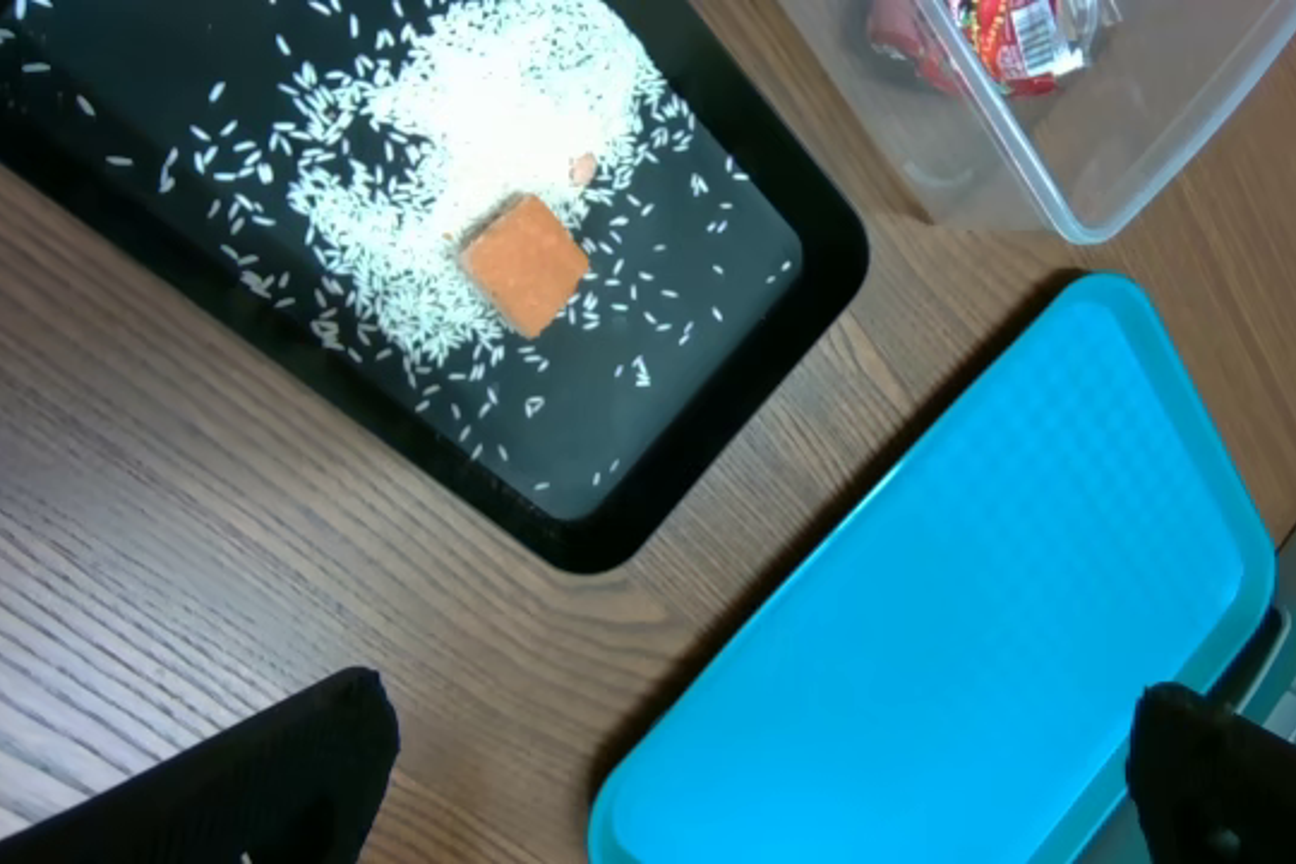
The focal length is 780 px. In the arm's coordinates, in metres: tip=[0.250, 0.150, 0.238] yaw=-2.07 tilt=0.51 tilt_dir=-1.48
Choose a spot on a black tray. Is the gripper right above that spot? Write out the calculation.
Black tray: at (630, 440)
Spot straight below the gripper: (505, 417)
Gap right in the image ≈ 0.051 m
Gap up in the image ≈ -0.013 m
Image right, in the arm's axes = (cos(yaw), sin(yaw)) = (cos(-2.07), sin(-2.07)) = (-0.479, -0.878)
Image up, in the arm's axes = (-sin(yaw), cos(yaw)) = (0.878, -0.479)
Move = gap right × image right + gap up × image up = 0.051 × (-0.479, -0.878) + (-0.013) × (0.878, -0.479) = (-0.036, -0.039) m
Target = tip + move = (0.250, 0.150) + (-0.036, -0.039) = (0.214, 0.111) m
Distance to move = √((-0.036)² + (-0.039)²) = 0.053 m
Lined up (within 0.02 m)? 0.053 ≥ 0.02, so no
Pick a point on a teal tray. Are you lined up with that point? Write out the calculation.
Teal tray: at (1040, 577)
Spot straight below the gripper: (505, 417)
Gap right in the image ≈ 0.292 m
Gap up in the image ≈ -0.111 m
Image right, in the arm's axes = (cos(yaw), sin(yaw)) = (cos(-2.07), sin(-2.07)) = (-0.479, -0.878)
Image up, in the arm's axes = (-sin(yaw), cos(yaw)) = (0.878, -0.479)
Move = gap right × image right + gap up × image up = 0.292 × (-0.479, -0.878) + (-0.111) × (0.878, -0.479) = (-0.237, -0.203) m
Target = tip + move = (0.250, 0.150) + (-0.237, -0.203) = (0.013, -0.053) m
Distance to move = √((-0.237)² + (-0.203)²) = 0.312 m
Lined up (within 0.02 m)? 0.312 ≥ 0.02, so no
